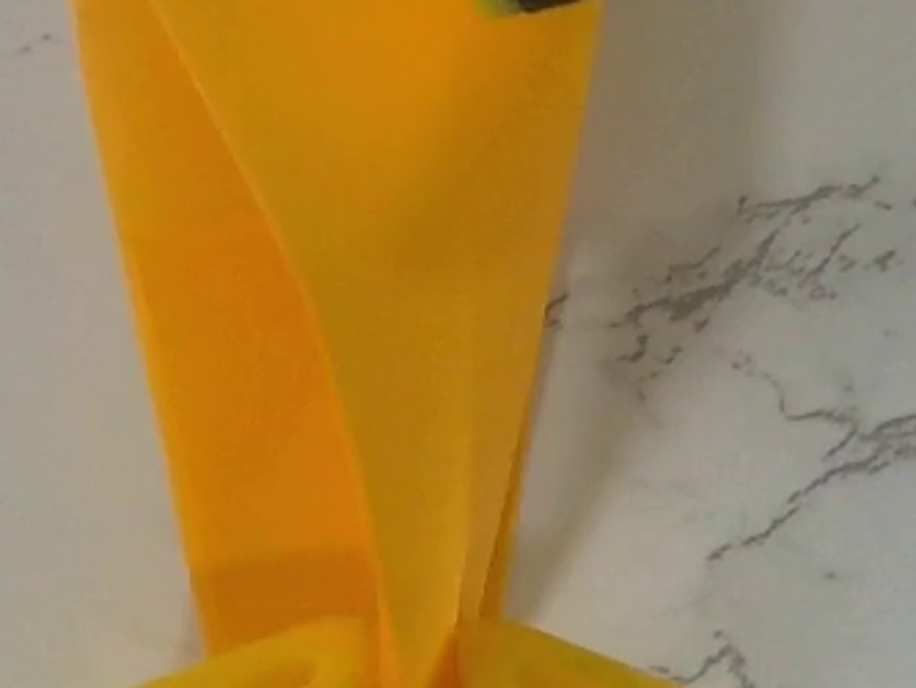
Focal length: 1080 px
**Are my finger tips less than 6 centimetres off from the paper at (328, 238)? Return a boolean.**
true

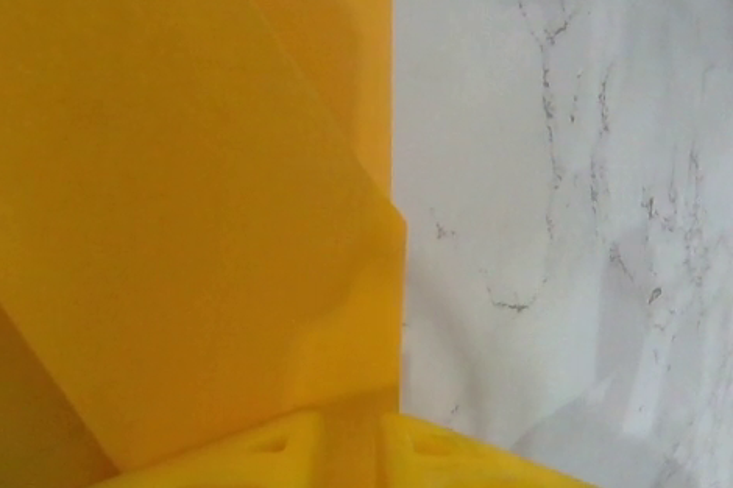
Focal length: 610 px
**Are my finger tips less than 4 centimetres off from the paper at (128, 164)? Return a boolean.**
false

